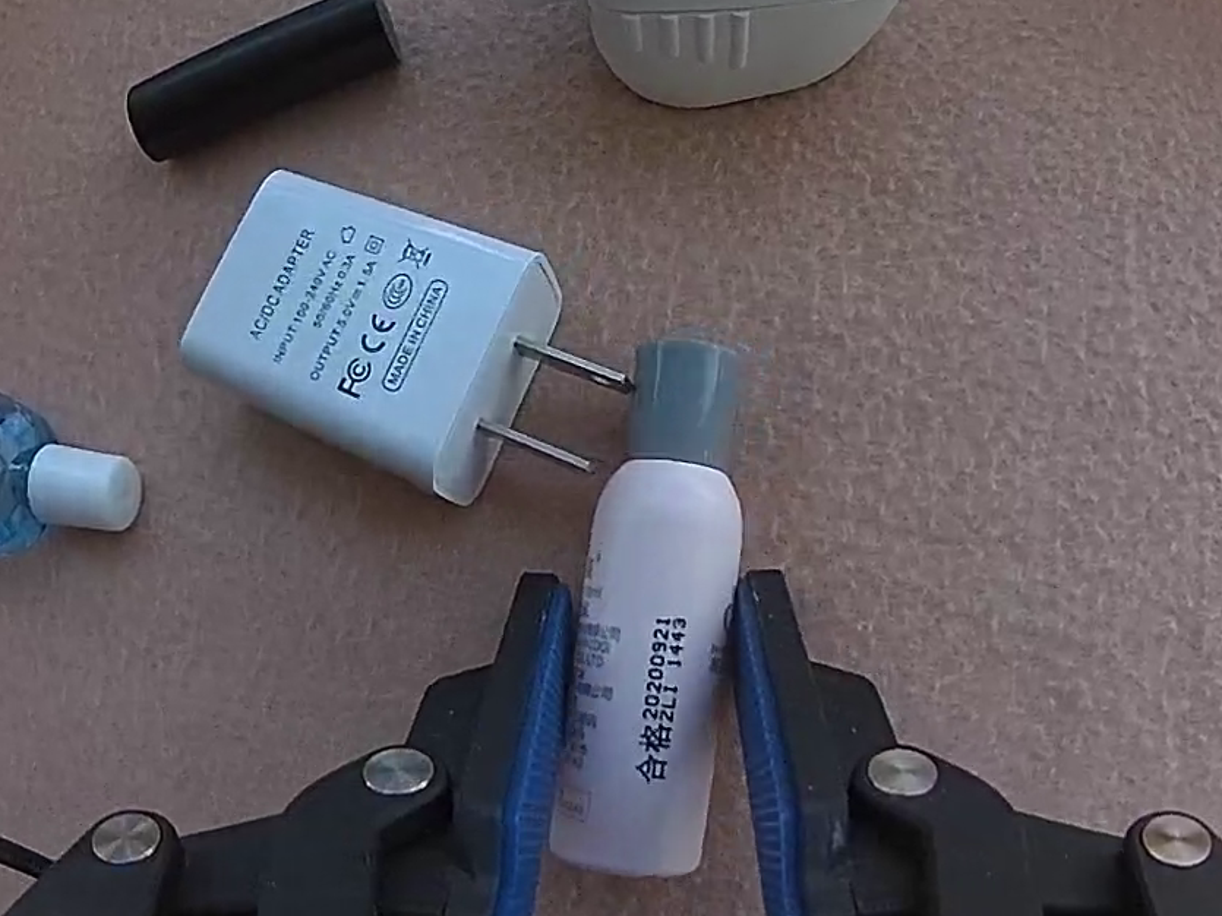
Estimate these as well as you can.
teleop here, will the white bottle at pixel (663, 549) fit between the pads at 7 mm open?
No
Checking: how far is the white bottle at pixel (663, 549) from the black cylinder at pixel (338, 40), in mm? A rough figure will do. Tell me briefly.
roughly 104 mm
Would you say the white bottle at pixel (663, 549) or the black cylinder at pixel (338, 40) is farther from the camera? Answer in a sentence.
My answer is the black cylinder.
